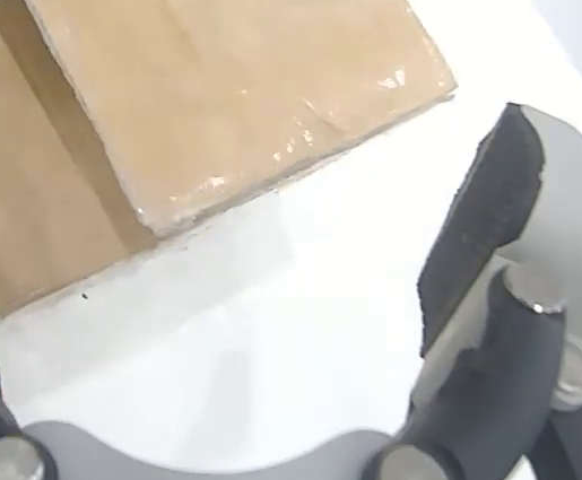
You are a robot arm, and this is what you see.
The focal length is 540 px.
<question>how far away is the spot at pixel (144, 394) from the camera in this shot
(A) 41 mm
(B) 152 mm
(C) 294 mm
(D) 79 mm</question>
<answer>C</answer>
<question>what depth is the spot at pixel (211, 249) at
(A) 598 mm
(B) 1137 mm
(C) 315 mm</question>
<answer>C</answer>
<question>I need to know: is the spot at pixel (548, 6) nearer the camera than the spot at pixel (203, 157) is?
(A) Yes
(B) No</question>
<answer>B</answer>
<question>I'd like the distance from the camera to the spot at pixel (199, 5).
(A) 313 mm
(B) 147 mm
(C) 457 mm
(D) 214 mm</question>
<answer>B</answer>
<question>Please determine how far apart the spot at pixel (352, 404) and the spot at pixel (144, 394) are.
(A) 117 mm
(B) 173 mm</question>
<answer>A</answer>
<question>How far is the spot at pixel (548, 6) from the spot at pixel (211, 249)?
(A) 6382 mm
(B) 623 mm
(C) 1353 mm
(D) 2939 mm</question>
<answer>C</answer>
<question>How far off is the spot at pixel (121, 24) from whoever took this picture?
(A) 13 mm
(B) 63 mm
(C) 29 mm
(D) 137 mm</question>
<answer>D</answer>
